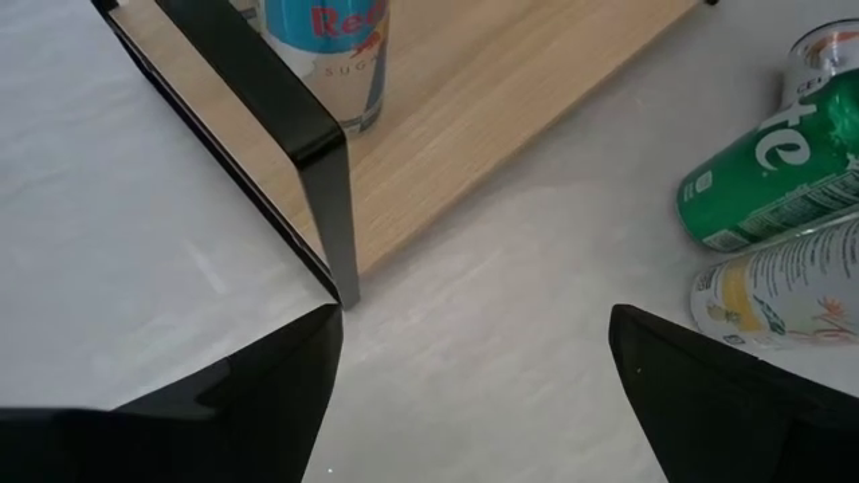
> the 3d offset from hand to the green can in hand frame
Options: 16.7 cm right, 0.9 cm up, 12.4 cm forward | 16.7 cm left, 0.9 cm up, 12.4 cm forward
16.7 cm right, 0.9 cm up, 12.4 cm forward
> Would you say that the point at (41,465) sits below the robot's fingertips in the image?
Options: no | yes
yes
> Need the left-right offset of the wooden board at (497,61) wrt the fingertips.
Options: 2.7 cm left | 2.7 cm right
2.7 cm right
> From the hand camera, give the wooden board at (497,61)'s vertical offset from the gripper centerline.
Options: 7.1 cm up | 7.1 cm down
7.1 cm up
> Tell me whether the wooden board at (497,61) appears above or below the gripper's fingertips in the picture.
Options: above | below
above
